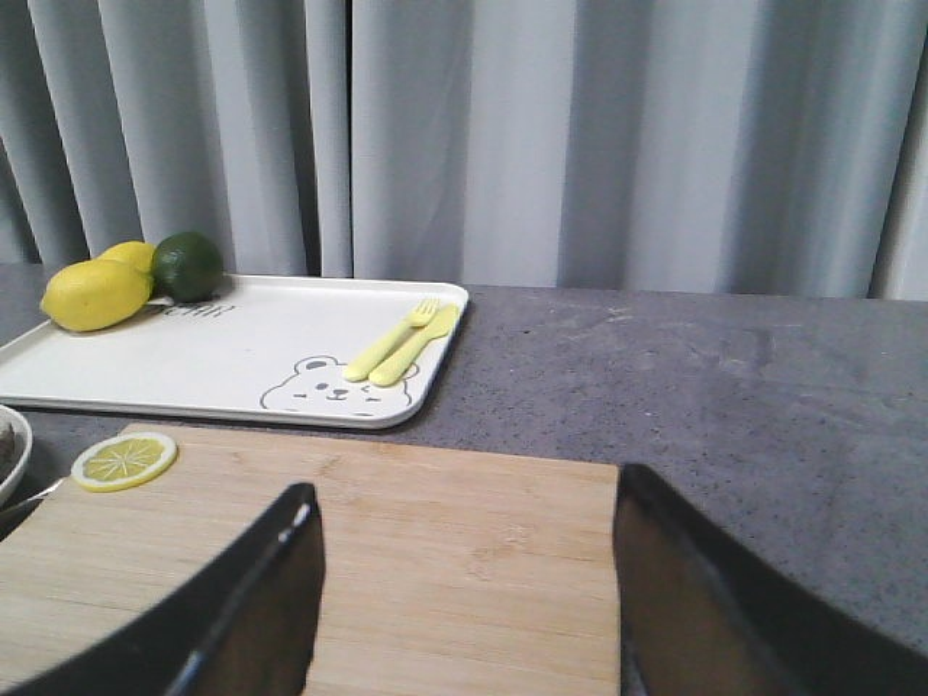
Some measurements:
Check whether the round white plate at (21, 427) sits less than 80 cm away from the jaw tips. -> Yes
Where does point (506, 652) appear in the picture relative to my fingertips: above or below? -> Below
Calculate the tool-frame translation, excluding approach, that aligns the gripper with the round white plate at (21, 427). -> 28.0 cm to the left, then 14.3 cm down
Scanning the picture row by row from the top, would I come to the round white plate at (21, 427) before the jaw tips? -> Yes
